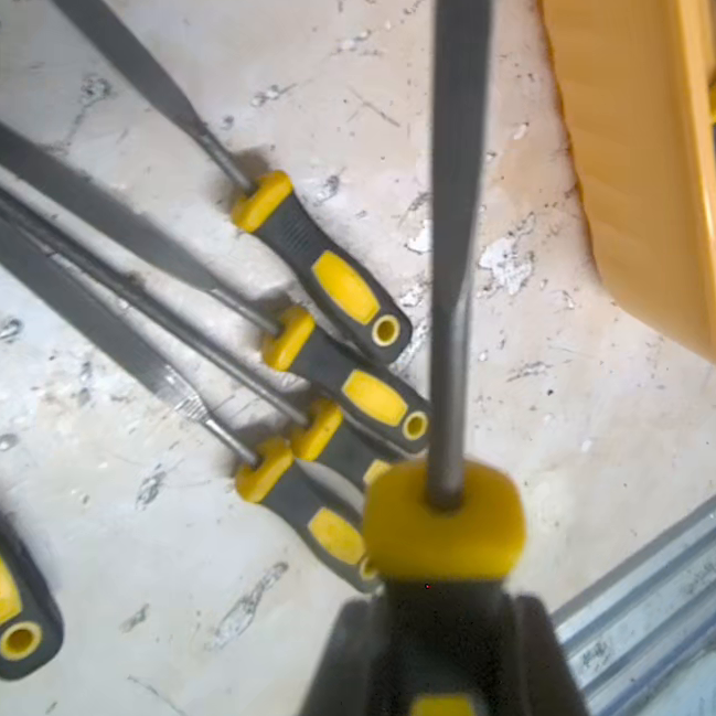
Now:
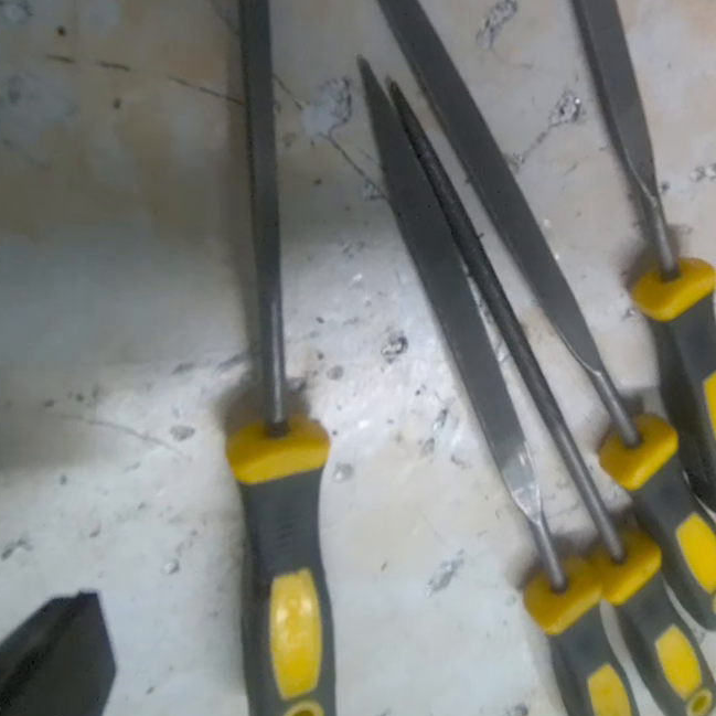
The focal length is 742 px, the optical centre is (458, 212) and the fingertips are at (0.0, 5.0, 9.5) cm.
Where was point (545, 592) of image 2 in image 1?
[247, 472]
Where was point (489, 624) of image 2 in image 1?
[216, 512]
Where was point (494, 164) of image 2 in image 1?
[37, 157]
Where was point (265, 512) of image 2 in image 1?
out of view
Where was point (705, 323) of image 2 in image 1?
[295, 221]
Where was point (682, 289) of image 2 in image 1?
[259, 201]
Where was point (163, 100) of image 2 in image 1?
out of view
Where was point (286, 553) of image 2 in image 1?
out of view
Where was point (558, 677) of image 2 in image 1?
[296, 531]
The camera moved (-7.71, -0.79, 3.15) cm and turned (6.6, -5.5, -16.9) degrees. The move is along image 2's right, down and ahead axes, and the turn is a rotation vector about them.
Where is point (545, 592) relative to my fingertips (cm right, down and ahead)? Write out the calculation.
In image 1: (247, 472)
Lens distortion: small
Corrected for the turn = (247, 472) rotated by (-6.6, 5.5, 16.9) degrees = (235, 498)
Shift in x = 235 - 545 = -310 px
Pixels from centre = 235 - 458 = -223 px
Depth = (focal length · move right - pixels from centre · move ahead) / shift = (742 · (-7.71) - (-223) · 3.15) / (-310) = (-5720.82 - (-702.45)) / (-310) = -5018.37 / (-310) = 16.2 cm
Right of the camera ≈ 1.9 cm
Down from the camera ≈ 7.8 cm
From the fingertips = (right, down, depth) - fingertips = (1.9, 7.8, 16.2) - (0.0, 5.0, 9.5) = (1.9, 2.8, 6.7) cm
Would the fingertips close on that exact spot? no
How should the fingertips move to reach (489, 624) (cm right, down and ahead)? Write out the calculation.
In image 1: (216, 512)
Lens distortion: small
Corrected for the turn = (216, 512) rotated by (-6.6, 5.5, 16.9) degrees = (192, 527)
Shift in x = 192 - 489 = -297 px
Pixels from centre = 192 - 458 = -266 px
Depth = (focal length · move right - pixels from centre · move ahead) / shift = (742 · (-7.71) - (-266) · 3.15) / (-297) = (-5720.82 - (-837.9)) / (-297) = -4882.92 / (-297) = 16.4 cm
Right of the camera ≈ 0.7 cm
Down from the camera ≈ 8.5 cm
From the fingertips = (right, down, depth) - fingertips = (0.7, 8.5, 16.4) - (0.0, 5.0, 9.5) = (0.7, 3.5, 6.9) cm
Would the fingertips close on that exact spot? no
